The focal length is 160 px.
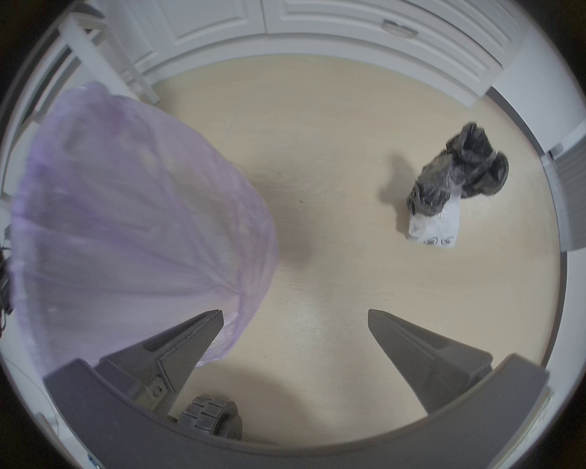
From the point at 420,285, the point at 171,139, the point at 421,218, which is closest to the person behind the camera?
the point at 421,218

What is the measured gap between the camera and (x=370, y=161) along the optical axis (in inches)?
10.23

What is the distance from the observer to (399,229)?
23.6 cm

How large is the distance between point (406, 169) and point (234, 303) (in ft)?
1.30

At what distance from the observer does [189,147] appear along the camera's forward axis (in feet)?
0.94

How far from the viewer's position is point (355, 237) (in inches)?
9.41

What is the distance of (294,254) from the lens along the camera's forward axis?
24.1 cm

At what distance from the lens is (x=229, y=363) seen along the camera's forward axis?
20.9 cm

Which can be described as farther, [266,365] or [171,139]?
[171,139]

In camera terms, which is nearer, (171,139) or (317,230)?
(317,230)

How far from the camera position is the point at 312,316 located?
8.67 inches

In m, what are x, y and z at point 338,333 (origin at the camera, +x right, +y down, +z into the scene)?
(0.069, 0.150, 0.211)

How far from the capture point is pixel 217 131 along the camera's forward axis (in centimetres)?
29.2

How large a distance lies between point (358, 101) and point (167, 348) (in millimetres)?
481

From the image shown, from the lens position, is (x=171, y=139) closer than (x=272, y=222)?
No

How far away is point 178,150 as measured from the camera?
288 millimetres

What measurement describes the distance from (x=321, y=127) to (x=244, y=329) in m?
0.39

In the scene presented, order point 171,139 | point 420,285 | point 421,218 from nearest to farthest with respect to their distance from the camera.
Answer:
1. point 421,218
2. point 420,285
3. point 171,139

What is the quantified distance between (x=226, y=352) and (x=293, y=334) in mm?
118

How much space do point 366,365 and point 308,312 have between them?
0.455 ft

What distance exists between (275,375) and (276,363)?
0.02 m

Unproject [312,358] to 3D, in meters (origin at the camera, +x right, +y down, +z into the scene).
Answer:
(0.030, 0.191, 0.206)

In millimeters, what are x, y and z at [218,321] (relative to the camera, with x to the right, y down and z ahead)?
(-44, 52, 82)
